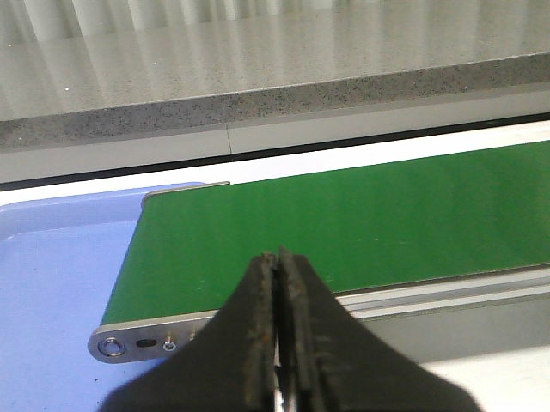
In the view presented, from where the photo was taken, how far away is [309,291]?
9.4 centimetres

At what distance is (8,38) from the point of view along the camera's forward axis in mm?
977

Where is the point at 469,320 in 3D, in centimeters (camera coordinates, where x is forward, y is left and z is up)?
(26.7, -12.2, -8.4)

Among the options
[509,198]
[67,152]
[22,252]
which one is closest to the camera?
[509,198]

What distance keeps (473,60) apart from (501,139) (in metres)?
0.104

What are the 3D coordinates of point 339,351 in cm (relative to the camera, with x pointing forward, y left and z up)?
(7.0, -1.0, -2.7)

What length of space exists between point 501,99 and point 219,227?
0.439 metres

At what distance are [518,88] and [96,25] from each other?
2.870ft

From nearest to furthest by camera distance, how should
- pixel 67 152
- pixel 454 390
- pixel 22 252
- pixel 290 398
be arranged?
pixel 454 390, pixel 290 398, pixel 22 252, pixel 67 152

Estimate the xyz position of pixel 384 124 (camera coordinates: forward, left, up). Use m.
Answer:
(0.562, -0.145, 0.083)

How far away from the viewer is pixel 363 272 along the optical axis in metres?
0.260

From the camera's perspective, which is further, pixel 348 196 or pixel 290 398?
pixel 348 196

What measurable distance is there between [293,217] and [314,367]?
0.824 feet

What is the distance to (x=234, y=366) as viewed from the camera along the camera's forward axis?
6.6 cm

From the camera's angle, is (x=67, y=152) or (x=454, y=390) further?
(x=67, y=152)

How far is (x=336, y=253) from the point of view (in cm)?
27.8

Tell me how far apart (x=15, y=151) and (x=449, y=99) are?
0.560 metres

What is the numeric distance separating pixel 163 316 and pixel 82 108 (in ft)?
1.199

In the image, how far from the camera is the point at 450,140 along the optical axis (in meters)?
0.540

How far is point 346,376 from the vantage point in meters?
0.063

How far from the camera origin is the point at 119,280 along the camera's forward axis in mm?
280

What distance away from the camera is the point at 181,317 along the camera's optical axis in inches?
9.57

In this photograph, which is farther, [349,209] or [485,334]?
[349,209]
